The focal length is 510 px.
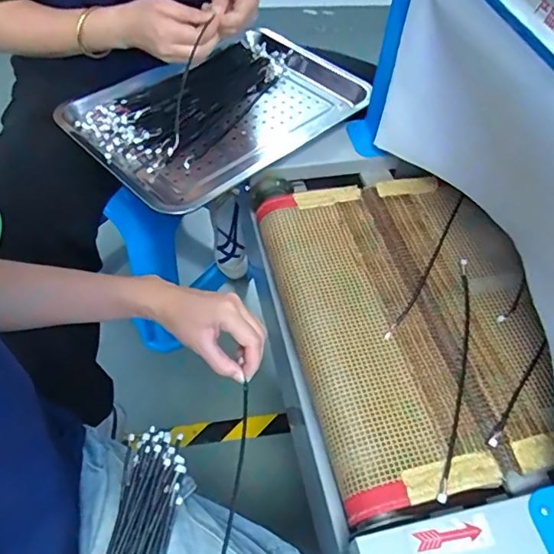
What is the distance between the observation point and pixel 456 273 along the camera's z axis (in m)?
0.606

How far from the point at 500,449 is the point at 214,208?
772 millimetres

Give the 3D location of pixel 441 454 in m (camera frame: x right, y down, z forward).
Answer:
(0.152, 0.164, 0.473)

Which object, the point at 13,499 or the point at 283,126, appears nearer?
the point at 13,499

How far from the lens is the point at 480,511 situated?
1.432 feet

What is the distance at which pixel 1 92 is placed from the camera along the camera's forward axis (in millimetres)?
842

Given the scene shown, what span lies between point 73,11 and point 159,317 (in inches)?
18.75

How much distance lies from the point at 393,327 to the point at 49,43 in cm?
61.1

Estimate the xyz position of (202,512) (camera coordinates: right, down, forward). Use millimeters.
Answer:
(-75, 237, 515)

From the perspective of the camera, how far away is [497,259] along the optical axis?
62.1 centimetres

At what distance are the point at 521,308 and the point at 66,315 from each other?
48.3 centimetres

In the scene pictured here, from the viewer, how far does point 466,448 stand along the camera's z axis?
0.476 m

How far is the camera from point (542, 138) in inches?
16.61

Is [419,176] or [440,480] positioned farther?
[419,176]

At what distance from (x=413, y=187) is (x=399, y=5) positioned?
0.736ft

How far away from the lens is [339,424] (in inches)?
19.82

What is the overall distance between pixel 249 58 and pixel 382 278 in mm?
454

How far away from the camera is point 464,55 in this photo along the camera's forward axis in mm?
519

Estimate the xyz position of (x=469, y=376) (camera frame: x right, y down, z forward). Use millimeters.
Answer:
(198, 103, 526)

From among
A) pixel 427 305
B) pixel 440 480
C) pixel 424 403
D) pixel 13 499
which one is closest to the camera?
pixel 13 499

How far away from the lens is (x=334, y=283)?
1.955 feet

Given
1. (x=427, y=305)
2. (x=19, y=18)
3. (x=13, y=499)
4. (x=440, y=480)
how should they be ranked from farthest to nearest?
1. (x=19, y=18)
2. (x=427, y=305)
3. (x=440, y=480)
4. (x=13, y=499)

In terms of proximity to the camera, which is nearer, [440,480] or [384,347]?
[440,480]
